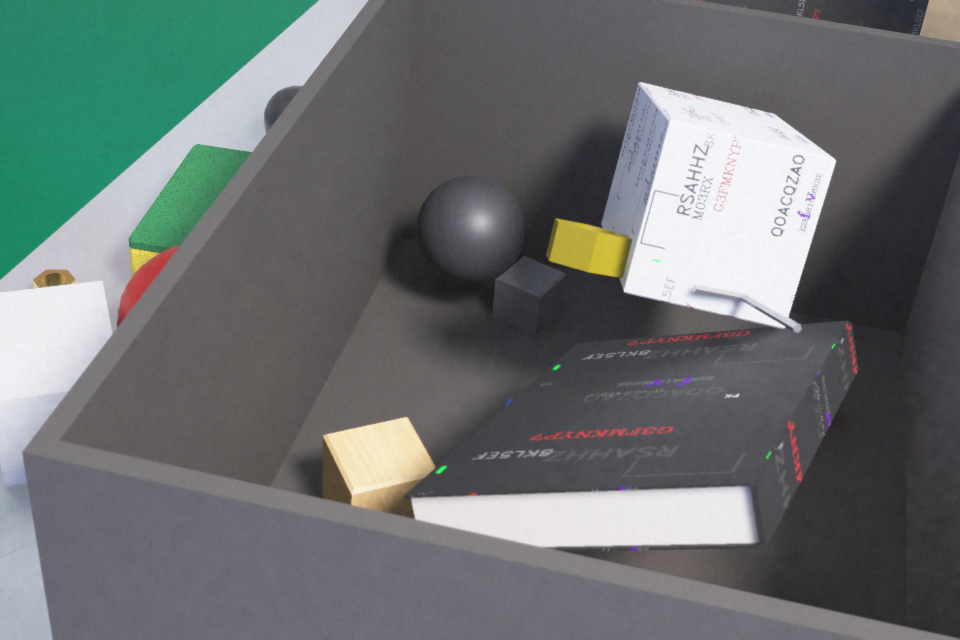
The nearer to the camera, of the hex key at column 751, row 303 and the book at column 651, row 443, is the book.
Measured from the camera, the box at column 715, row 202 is 575 mm away.
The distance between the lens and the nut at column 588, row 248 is 587 mm.
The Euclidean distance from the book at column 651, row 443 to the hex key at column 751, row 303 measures 113 mm.
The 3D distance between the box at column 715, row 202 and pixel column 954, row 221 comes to 170 mm.
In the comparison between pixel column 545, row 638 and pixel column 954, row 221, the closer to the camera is pixel column 545, row 638.
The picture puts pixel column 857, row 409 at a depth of 716 mm.
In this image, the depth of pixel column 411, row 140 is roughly 776 mm.
